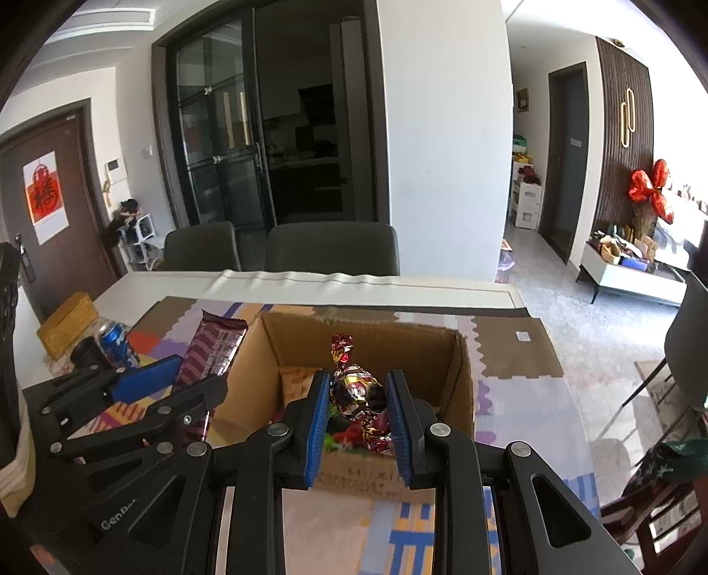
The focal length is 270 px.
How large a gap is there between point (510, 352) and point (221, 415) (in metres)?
0.448

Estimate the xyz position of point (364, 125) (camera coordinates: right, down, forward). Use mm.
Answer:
(34, -940, 1212)

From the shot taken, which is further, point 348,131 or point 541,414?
point 348,131

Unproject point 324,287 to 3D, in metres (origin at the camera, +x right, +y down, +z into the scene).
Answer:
(-0.079, -0.041, 0.641)

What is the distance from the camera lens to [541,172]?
97.74 inches

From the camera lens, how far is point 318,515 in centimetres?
24.0

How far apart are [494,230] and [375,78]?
944 mm

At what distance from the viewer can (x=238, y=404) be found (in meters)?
0.262

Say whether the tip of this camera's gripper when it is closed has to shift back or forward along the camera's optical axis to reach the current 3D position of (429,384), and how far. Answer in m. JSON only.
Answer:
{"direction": "forward", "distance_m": 0.188}

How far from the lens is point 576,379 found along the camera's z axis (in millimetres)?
1109

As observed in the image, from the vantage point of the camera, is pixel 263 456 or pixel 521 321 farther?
pixel 521 321

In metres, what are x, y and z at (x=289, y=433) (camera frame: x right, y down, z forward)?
(-0.021, 0.039, 0.074)

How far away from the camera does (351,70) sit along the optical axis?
1.034m

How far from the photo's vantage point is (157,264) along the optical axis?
1.617 m

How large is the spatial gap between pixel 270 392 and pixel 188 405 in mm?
241

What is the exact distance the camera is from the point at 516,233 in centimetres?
277.3

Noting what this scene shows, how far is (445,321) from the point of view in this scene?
50.9 cm

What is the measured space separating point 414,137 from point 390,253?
2.488 feet

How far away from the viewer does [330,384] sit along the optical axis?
11.2cm

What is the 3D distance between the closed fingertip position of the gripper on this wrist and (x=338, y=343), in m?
0.021

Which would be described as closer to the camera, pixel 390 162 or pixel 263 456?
pixel 263 456

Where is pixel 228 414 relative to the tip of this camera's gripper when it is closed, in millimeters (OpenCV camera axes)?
(-134, 76, 112)

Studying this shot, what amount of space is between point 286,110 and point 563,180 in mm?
3457

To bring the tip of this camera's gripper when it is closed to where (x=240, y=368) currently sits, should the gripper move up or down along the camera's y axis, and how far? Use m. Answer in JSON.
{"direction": "down", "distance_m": 0.032}

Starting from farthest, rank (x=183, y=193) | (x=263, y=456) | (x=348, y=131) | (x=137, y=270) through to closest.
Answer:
(x=137, y=270)
(x=183, y=193)
(x=348, y=131)
(x=263, y=456)

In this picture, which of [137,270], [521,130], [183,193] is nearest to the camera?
[183,193]

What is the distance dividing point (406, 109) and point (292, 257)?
2.894ft
